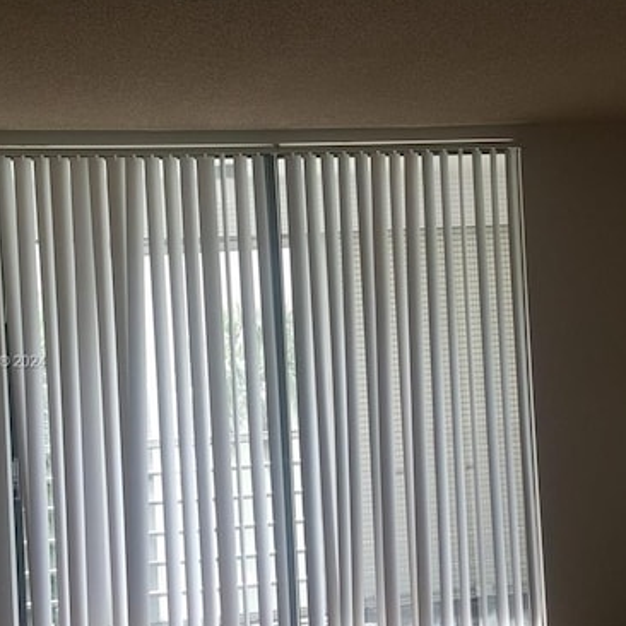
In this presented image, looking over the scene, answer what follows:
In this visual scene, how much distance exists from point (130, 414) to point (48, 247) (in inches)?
31.2

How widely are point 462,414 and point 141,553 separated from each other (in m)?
1.55

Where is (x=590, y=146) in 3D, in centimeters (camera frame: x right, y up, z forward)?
(131, 79, 569)

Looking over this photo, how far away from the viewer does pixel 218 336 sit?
5.30 m

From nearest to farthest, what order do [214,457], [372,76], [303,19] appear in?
[303,19] → [372,76] → [214,457]

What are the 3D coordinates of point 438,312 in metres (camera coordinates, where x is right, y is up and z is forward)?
(0.57, 0.00, 5.51)

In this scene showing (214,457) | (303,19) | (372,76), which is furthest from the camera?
(214,457)

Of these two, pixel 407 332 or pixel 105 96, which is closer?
pixel 105 96

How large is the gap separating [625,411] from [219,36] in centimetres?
288

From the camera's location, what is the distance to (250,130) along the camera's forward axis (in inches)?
213

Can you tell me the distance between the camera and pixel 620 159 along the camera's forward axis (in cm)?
572

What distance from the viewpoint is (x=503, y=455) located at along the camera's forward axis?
550cm

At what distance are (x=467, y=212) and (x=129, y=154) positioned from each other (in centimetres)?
154

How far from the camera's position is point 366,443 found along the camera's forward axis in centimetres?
543

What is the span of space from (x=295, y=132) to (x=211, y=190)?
0.47 meters

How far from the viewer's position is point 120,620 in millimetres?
5184

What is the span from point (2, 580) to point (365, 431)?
168 centimetres

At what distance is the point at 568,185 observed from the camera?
223 inches

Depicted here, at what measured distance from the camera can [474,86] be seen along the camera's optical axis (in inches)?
186

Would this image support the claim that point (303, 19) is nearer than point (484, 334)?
Yes

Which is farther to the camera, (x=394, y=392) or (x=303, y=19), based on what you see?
(x=394, y=392)

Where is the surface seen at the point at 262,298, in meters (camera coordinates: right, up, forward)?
(-0.22, 0.06, 5.39)

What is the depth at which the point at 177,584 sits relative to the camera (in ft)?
17.1
